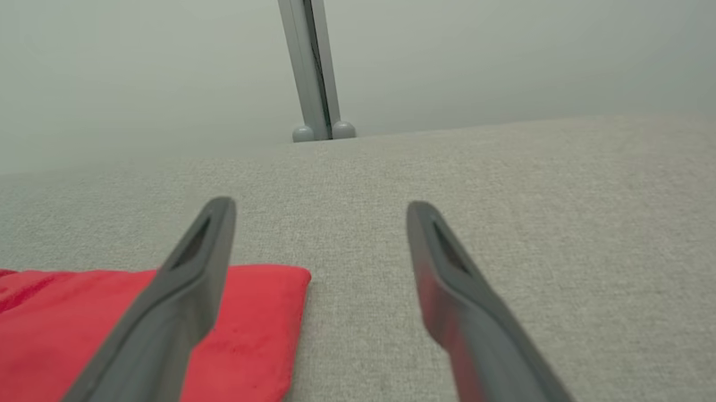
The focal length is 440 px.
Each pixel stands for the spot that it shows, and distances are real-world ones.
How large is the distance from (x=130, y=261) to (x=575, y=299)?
0.968 feet

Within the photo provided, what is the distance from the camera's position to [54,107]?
2.414 ft

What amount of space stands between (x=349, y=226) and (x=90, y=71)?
62.7 cm

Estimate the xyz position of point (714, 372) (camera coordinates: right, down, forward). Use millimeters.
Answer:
(167, 81, 212)

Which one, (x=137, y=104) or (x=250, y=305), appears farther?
(x=137, y=104)

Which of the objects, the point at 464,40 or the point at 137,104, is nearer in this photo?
the point at 464,40

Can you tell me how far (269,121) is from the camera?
0.73 metres

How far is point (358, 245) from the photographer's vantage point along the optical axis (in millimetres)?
300

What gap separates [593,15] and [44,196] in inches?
28.14

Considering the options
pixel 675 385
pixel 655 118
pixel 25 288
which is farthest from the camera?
pixel 655 118

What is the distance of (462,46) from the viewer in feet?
2.10

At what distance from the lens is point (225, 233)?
9.4cm

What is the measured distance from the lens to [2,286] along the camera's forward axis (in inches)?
9.96

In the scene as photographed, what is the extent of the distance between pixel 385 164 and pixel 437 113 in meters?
0.35

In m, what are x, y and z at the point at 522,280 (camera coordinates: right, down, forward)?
(0.096, 0.046, 0.265)

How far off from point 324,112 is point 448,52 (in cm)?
21.8

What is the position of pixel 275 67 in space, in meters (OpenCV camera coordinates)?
(-0.130, -0.211, 0.673)

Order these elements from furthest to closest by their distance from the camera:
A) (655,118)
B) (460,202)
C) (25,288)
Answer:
(655,118), (460,202), (25,288)

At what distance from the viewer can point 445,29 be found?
2.056 ft

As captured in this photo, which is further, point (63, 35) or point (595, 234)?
point (63, 35)

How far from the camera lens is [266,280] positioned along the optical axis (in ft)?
0.83

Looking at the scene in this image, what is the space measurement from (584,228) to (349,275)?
0.16 meters

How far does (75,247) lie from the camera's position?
33.4 cm
